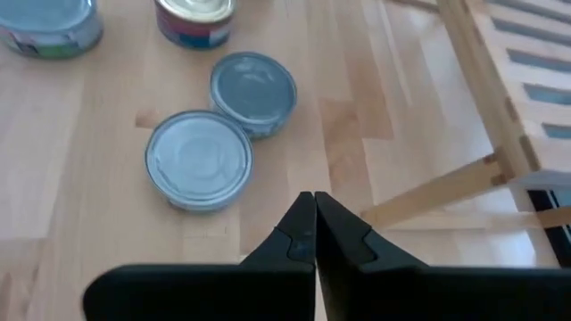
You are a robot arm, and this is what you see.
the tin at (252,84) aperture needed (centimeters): 8.7
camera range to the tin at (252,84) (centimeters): 28.2
